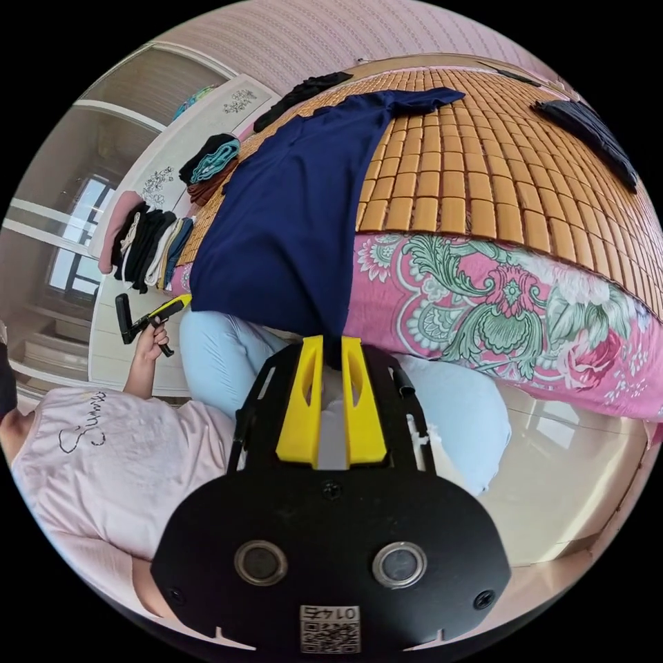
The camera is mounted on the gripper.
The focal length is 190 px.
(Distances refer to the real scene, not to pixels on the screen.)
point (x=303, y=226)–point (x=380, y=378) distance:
214 mm.
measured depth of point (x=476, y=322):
124 mm.
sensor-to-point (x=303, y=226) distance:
219 mm.
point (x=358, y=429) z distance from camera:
65 mm.
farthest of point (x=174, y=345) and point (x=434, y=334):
Point (x=174, y=345).
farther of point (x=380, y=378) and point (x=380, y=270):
Point (x=380, y=270).
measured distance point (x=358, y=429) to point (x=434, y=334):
116 mm.
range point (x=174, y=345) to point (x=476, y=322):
1536 mm.
